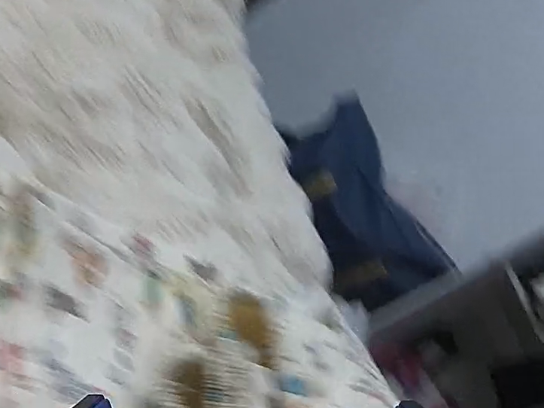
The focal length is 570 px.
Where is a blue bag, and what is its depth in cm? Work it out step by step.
Location: (378, 248)
Edge pixels: (313, 133), (402, 294)
Size in the image = √((402 - 313)² + (294 - 133)²) = 184 px
Actual size ≈ 46.4 cm
Depth = focal length × actual size / size in the image = 570 × 46.4 / 184 = 143.7 cm
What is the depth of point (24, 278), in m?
0.21
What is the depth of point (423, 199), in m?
1.78
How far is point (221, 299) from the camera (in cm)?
28.4
